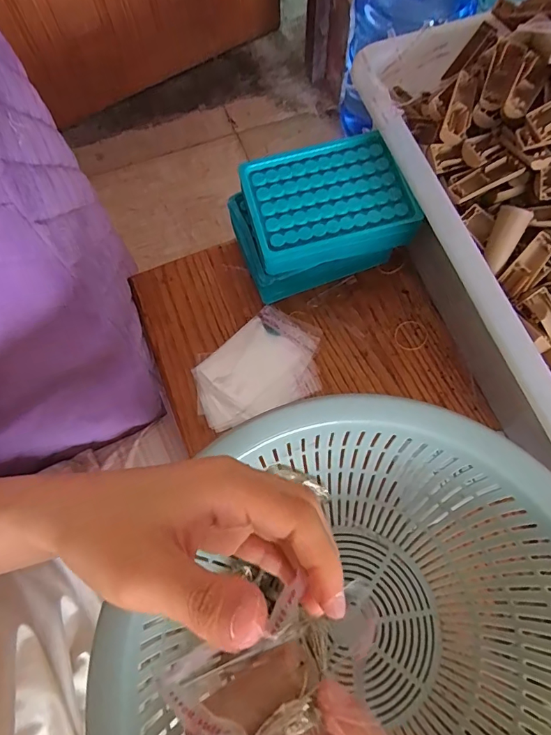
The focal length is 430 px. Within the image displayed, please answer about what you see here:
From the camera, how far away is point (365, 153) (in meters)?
0.36

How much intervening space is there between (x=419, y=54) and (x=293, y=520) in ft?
1.26

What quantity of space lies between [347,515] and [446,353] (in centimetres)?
17.1

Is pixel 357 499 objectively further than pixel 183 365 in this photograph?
No

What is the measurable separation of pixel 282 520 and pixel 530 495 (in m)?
0.17

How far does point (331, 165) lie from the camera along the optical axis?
0.36 m

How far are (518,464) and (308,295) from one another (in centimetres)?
23.6

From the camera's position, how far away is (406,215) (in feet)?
1.12

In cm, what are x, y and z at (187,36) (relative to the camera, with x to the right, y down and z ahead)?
(-23.9, -89.7, 117.2)

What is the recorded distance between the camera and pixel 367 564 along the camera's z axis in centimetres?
33.4

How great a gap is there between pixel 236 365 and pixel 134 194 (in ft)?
2.90

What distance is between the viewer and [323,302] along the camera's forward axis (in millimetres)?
414

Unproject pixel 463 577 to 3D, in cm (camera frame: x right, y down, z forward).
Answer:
(13.8, 15.4, 31.7)

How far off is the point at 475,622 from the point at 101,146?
1264 millimetres

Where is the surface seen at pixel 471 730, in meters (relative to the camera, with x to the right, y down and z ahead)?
(0.129, 0.239, 0.284)

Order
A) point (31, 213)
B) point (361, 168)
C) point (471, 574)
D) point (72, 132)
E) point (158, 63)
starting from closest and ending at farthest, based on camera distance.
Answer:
point (31, 213) < point (471, 574) < point (361, 168) < point (72, 132) < point (158, 63)

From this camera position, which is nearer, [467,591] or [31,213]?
[31,213]

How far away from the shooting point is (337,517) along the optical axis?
0.34 metres

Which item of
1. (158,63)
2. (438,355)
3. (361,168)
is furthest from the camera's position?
(158,63)

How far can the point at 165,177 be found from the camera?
1108 millimetres

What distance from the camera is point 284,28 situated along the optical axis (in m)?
1.17

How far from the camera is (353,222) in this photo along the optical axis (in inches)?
13.54

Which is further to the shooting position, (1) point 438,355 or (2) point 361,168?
(1) point 438,355
